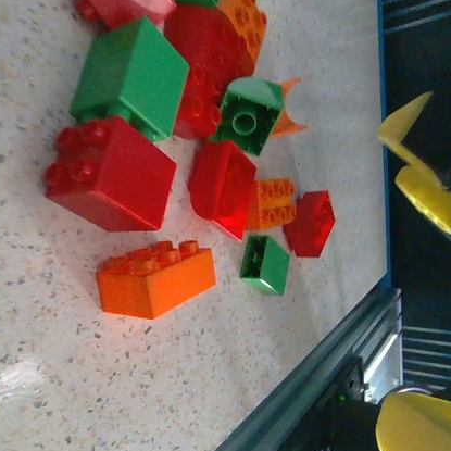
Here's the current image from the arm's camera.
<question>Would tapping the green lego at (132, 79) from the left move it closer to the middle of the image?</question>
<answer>Yes.</answer>
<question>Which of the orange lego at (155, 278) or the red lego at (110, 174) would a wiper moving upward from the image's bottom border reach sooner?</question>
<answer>The orange lego.</answer>
